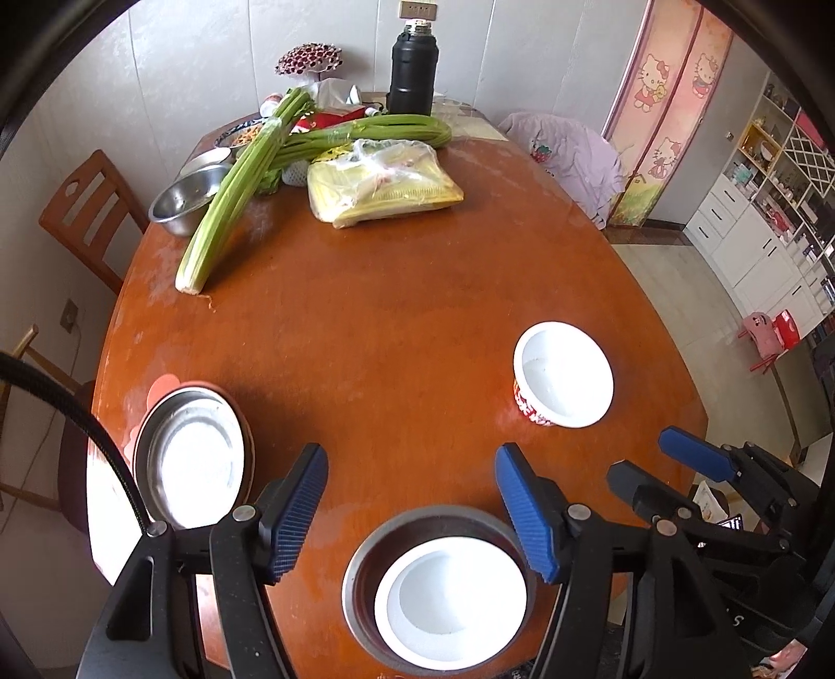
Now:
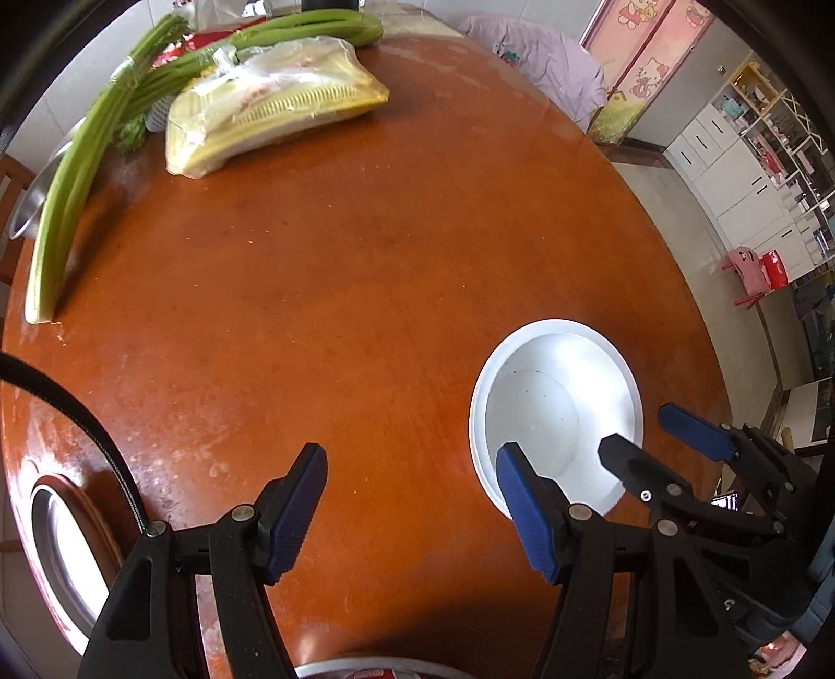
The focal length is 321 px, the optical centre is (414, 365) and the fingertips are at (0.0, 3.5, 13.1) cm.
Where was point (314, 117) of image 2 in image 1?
[420, 205]
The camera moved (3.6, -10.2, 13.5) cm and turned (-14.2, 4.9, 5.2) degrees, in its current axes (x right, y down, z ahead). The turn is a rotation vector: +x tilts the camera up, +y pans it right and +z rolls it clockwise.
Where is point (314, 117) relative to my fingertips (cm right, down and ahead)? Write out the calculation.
Match in image 1: (420, 205)
Lens distortion: too large to triangulate
Depth ≈ 20.2 cm
Right of the camera ≈ -8.5 cm
Down from the camera ≈ -21.0 cm
From the fingertips = (right, down, depth) - fingertips = (-8.5, -21.0, 20.2) - (0.0, 3.5, 13.1) = (-8.5, -24.5, 7.1) cm
If I closed now, would that point be between the fingertips? no
